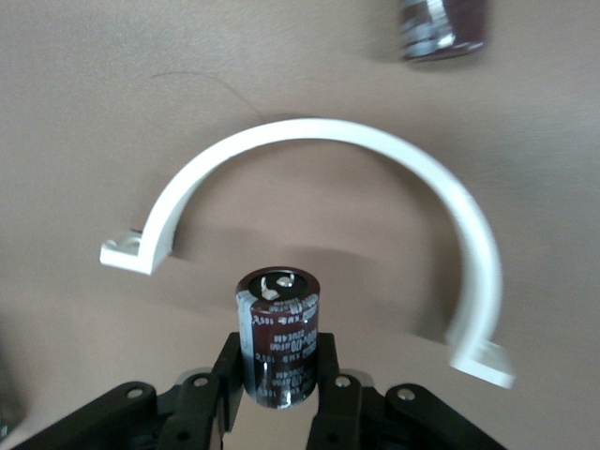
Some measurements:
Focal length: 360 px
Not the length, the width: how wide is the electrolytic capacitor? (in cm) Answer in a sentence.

The real-world width of the electrolytic capacitor is close to 2.8 cm.

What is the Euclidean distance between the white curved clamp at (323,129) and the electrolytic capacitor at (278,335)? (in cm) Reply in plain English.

Straight-line distance, the white curved clamp to the electrolytic capacitor: 7.7 cm.

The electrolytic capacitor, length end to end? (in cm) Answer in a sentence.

The maximum extent of the electrolytic capacitor is roughly 5.2 cm.

